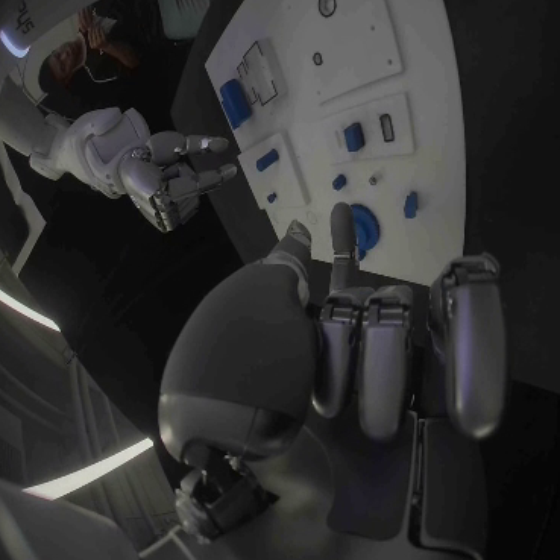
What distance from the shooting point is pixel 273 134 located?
0.303 metres

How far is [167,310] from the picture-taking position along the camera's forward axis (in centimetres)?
122.7

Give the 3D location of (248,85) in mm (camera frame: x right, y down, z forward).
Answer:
(-57, -239, 262)

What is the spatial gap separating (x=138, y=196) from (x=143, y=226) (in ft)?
3.463

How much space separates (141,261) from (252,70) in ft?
3.918

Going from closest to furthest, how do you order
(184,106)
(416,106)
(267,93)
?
(416,106) → (267,93) → (184,106)

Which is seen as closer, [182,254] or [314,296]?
[314,296]

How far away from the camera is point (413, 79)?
12.7cm

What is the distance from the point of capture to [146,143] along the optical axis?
0.227 meters

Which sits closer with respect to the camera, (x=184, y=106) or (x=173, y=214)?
(x=173, y=214)

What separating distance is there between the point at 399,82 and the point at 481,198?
0.425 feet

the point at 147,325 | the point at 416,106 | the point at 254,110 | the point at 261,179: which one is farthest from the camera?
the point at 147,325

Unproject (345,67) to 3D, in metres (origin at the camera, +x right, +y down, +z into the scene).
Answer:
(0.062, -0.177, 0.160)

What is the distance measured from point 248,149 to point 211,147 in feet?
0.412

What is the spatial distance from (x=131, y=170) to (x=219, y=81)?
9.14 inches

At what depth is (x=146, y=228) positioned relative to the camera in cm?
106.1

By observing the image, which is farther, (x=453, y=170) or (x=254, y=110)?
(x=254, y=110)

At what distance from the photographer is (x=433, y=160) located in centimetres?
15.7

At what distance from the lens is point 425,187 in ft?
0.591

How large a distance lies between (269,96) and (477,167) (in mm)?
264

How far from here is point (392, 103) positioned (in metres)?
0.151

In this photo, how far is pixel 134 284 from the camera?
1.102 metres

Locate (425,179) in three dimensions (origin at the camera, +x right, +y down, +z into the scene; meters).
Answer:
(0.157, -0.088, 0.176)
